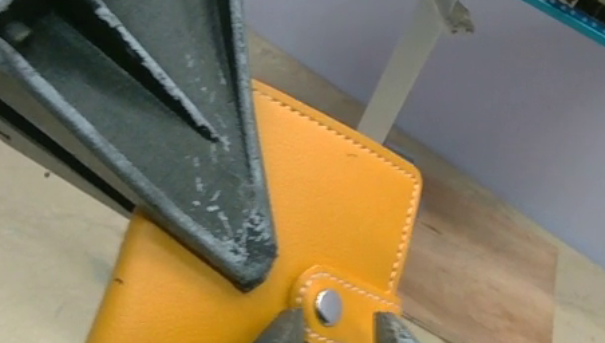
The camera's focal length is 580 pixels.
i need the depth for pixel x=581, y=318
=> 598mm.
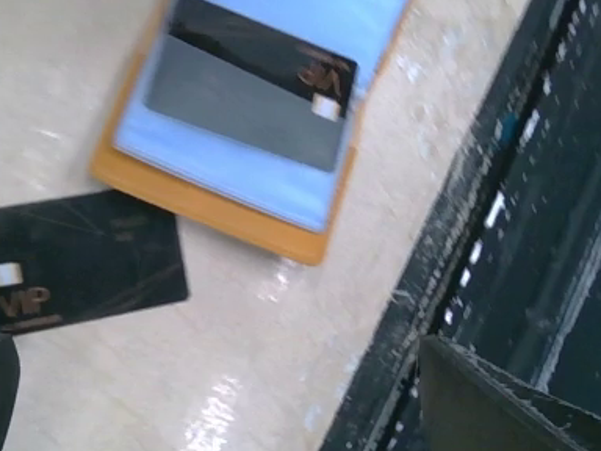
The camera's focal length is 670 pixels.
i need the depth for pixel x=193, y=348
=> 295mm.
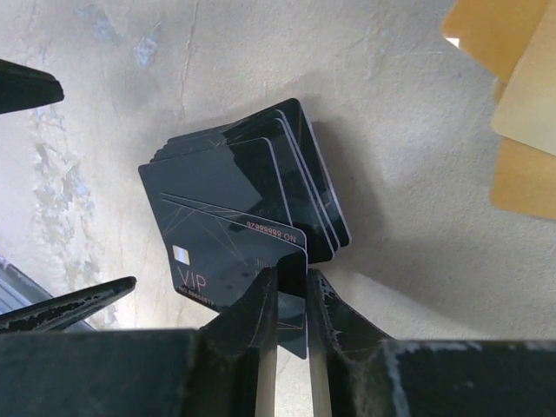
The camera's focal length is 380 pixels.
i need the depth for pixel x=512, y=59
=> 84mm.
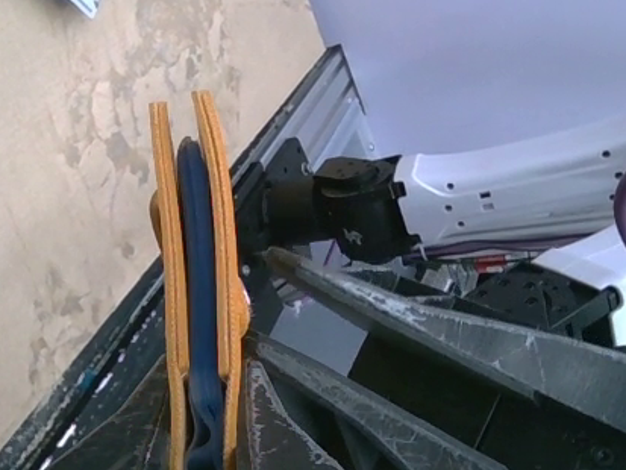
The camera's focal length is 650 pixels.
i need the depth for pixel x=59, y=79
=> 433mm.
